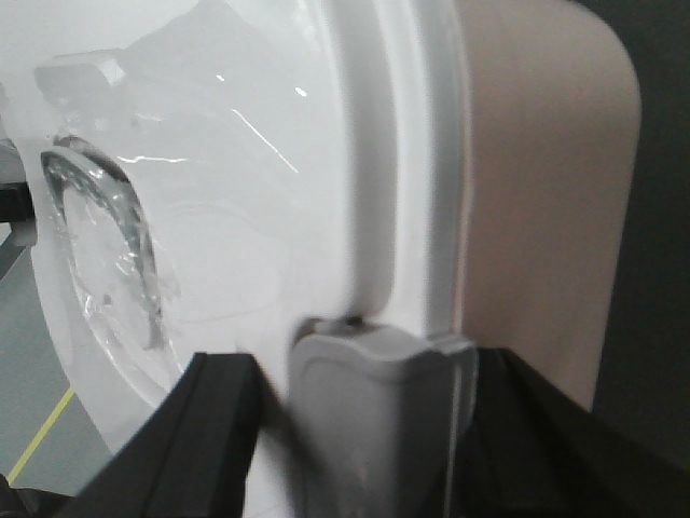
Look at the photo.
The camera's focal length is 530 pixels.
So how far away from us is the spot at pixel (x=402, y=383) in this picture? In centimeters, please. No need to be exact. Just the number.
8
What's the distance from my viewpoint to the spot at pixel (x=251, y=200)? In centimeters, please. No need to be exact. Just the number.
11
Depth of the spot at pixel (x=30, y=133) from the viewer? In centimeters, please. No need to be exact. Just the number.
22
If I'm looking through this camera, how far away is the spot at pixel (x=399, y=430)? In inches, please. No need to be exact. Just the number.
3
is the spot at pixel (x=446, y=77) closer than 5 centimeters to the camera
nope
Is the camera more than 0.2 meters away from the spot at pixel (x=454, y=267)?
nope
